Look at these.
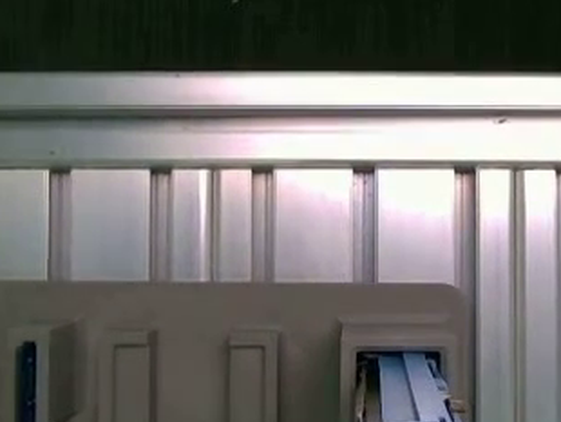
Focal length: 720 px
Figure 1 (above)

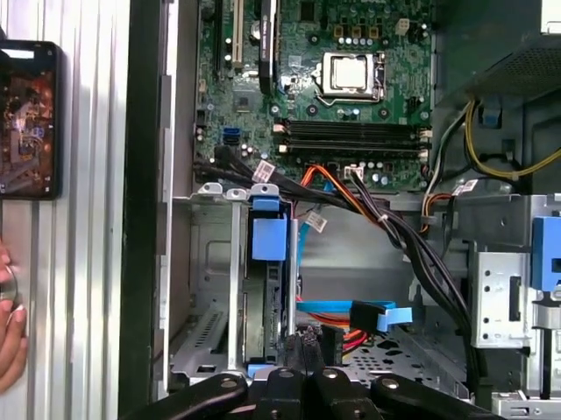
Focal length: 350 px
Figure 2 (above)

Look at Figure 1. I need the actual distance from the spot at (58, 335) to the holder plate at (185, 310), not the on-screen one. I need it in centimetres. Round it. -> Around 4 cm.
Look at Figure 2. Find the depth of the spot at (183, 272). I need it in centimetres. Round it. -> About 34 cm.
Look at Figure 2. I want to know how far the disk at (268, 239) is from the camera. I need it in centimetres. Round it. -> 22 cm, roughly.
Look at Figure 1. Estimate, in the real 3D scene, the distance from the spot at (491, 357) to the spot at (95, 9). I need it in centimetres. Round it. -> That's roughly 101 cm.
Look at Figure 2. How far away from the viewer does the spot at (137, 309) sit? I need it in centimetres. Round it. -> Maybe 20 cm.
